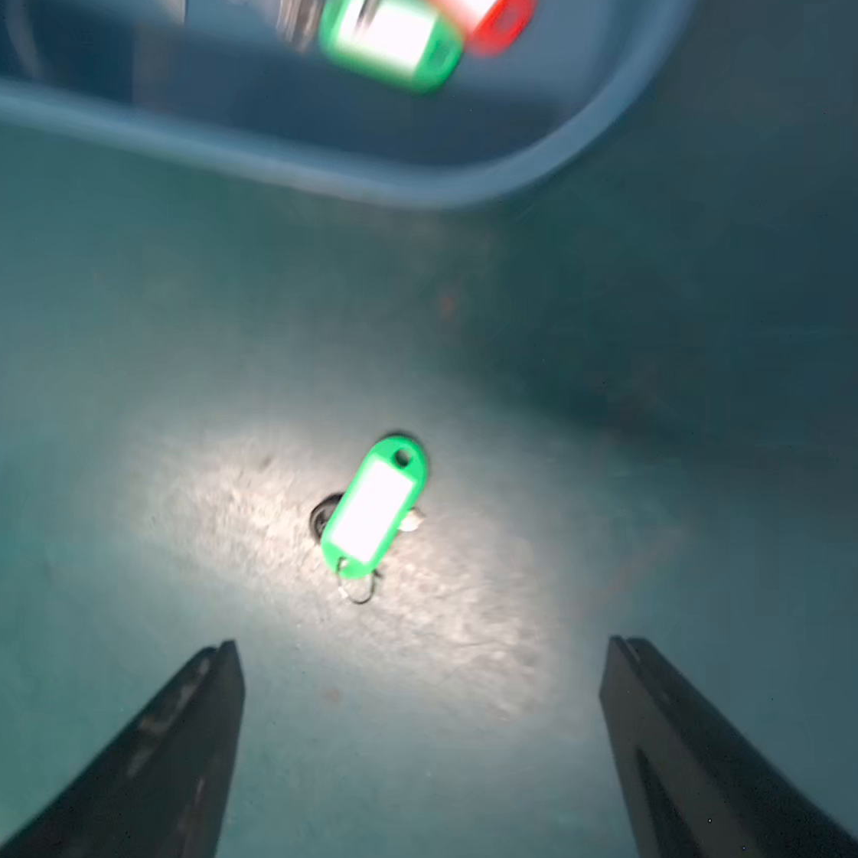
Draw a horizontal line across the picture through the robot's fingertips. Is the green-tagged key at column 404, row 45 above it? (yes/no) Yes
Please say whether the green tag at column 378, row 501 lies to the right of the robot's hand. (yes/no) No
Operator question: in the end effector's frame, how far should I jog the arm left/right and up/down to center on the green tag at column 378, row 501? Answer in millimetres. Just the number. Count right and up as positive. [-17, -24]
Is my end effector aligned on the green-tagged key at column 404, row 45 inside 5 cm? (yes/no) No
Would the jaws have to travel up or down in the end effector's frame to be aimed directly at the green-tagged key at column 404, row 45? up
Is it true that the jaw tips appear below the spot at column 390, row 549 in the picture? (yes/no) Yes
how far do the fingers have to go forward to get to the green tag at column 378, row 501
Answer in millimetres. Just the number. 85
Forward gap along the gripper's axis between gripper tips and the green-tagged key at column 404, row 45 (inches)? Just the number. 5.5
